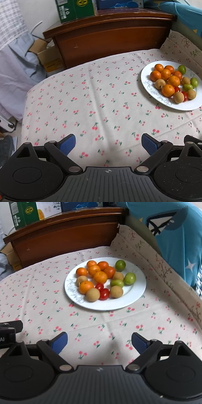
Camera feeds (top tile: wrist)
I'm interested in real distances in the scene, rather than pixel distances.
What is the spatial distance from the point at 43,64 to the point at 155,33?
55.6 centimetres

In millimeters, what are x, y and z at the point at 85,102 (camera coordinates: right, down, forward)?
(-40, 3, 299)

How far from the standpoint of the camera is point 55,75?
1.310 feet

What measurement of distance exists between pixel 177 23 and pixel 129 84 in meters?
0.34

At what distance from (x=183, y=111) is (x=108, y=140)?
0.19 meters

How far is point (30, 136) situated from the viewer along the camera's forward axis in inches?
10.13

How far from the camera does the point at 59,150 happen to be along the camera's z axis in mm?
82

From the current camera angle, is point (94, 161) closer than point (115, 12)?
Yes

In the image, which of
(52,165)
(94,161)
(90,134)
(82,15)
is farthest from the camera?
(82,15)

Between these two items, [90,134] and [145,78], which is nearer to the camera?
[90,134]

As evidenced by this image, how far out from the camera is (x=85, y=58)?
0.43m

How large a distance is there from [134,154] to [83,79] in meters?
0.26

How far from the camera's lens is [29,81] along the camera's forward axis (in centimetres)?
50.6

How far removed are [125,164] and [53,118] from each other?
0.21 meters

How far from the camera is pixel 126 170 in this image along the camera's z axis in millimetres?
58

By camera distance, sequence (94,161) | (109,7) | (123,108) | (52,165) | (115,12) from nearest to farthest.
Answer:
(52,165), (94,161), (123,108), (115,12), (109,7)

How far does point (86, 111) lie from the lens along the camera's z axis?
0.918 feet

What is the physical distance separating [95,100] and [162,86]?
6.97 inches

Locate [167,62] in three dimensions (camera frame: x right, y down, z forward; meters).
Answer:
(0.223, -0.134, 0.335)

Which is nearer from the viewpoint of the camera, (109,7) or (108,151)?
(108,151)

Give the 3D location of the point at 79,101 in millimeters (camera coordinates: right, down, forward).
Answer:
(-58, 2, 304)

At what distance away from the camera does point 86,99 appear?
1.000 ft

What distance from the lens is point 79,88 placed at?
33.7 centimetres
